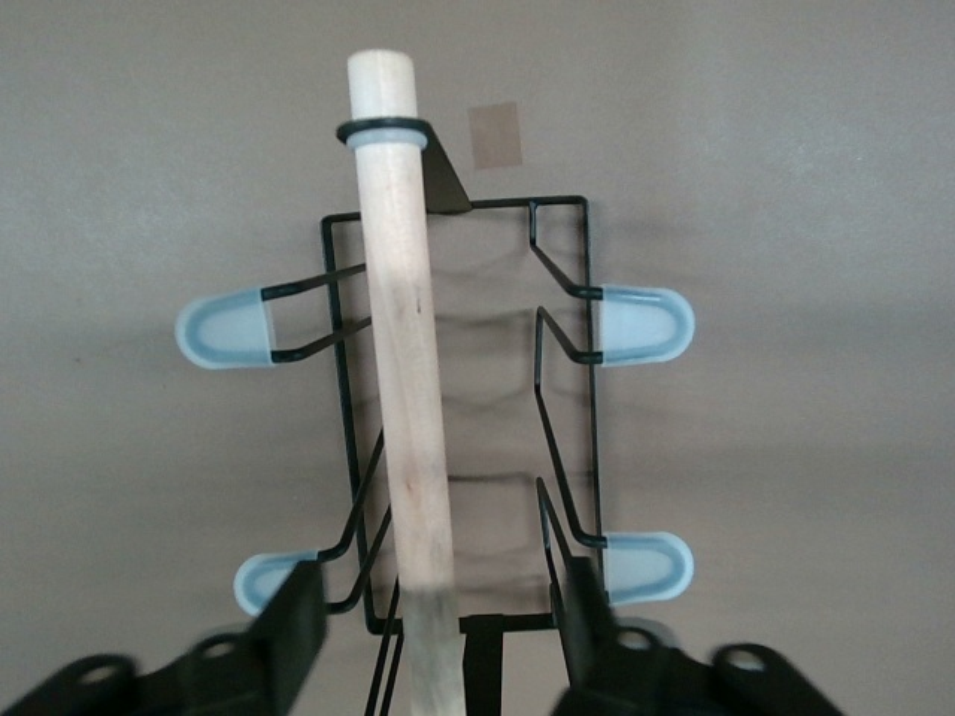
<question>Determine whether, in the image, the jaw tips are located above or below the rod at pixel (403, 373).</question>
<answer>below</answer>
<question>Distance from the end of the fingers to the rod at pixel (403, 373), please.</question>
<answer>roughly 7 cm</answer>
